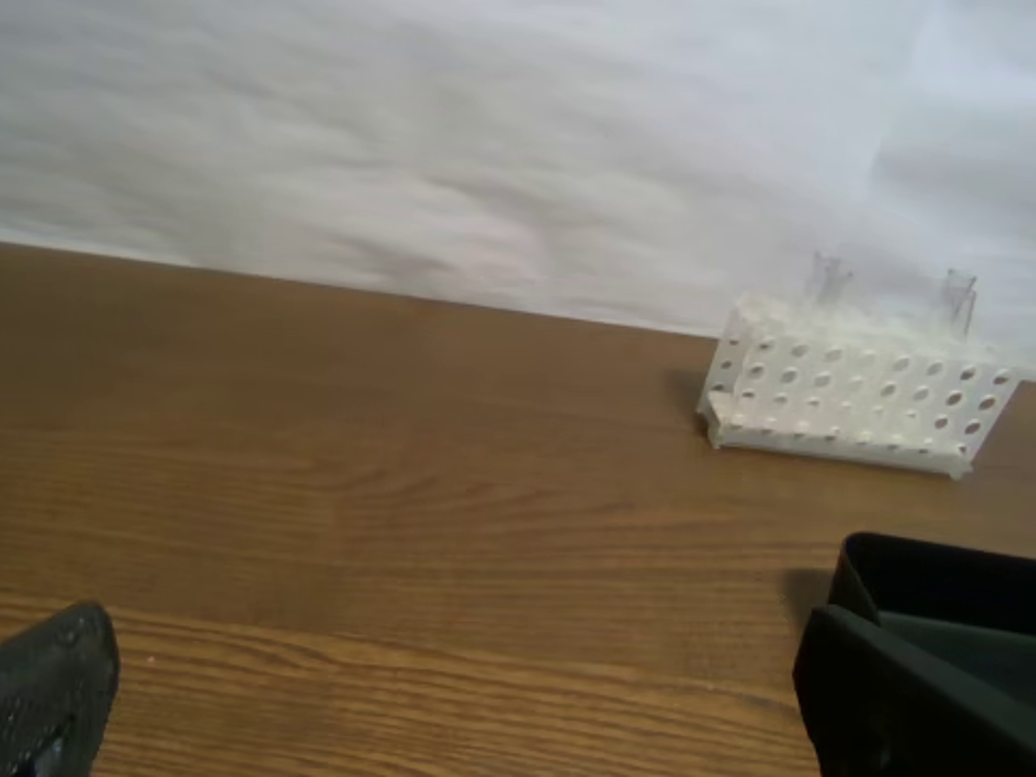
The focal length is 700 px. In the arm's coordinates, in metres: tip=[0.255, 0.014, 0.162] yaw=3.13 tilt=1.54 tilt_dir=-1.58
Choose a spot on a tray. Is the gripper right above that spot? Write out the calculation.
Tray: pixel (1006, 629)
Where the gripper would land: below the image
Gap right in the image ≈ 0.288 m
Gap up in the image ≈ 0.198 m
Image right, in the arm's axes = (cos(yaw), sin(yaw)) = (cos(3.13), sin(3.13)) = (-1.000, 0.012)
Image up, in the arm's axes = (-sin(yaw), cos(yaw)) = (-0.012, -1.000)
Move = gap right × image right + gap up × image up = 0.288 × (-1.000, 0.012) + 0.198 × (-0.012, -1.000) = (-0.290, -0.195) m
Target = tip + move = (0.255, 0.014) + (-0.290, -0.195) = (-0.035, -0.181) m
Length of the move = √((-0.290)² + (-0.195)²) = 0.349 m
Lined up (within 0.02 m)? 0.349 ≥ 0.02, so no
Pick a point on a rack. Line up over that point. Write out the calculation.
Rack: pixel (855, 385)
Where the gripper would land: below the image
Gap right in the image ≈ 0.251 m
Gap up in the image ≈ 0.342 m
Image right, in the arm's axes = (cos(yaw), sin(yaw)) = (cos(3.13), sin(3.13)) = (-1.000, 0.012)
Image up, in the arm's axes = (-sin(yaw), cos(yaw)) = (-0.012, -1.000)
Move = gap right × image right + gap up × image up = 0.251 × (-1.000, 0.012) + 0.342 × (-0.012, -1.000) = (-0.255, -0.339) m
Target = tip + move = (0.255, 0.014) + (-0.255, -0.339) = (0.000, -0.325) m
Length of the move = √((-0.255)² + (-0.339)²) = 0.424 m
Lined up to begin with (within 0.02 m)? 0.424 ≥ 0.02, so no
